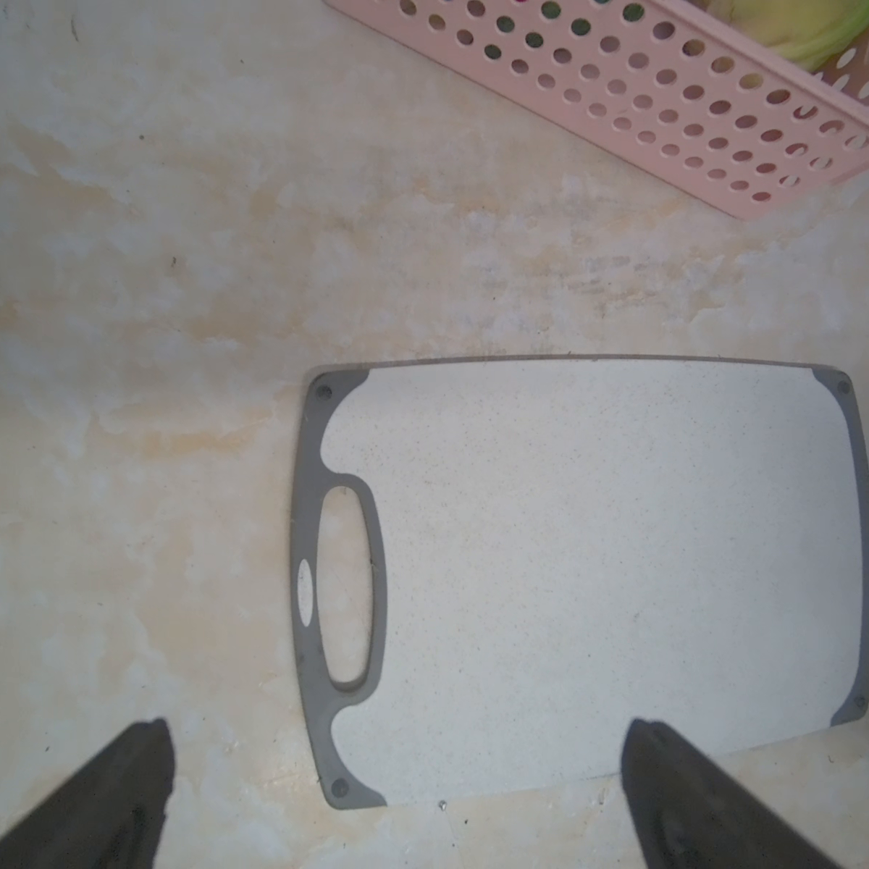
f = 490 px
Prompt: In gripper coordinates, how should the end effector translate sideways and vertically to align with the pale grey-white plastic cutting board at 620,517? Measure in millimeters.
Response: right by 132, then down by 62

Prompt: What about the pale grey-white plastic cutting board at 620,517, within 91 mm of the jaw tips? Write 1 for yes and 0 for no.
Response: 0

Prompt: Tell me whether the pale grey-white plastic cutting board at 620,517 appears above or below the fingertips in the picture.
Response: above

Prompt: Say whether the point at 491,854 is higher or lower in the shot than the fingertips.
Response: lower

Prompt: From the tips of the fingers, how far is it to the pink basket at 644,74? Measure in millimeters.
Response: 263

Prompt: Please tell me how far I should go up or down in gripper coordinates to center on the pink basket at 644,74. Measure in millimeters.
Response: up by 128

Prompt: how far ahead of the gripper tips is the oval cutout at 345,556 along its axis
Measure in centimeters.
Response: 12.4

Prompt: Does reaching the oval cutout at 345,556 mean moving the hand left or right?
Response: left

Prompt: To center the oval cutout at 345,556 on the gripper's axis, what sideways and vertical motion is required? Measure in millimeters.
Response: left by 14, then down by 62

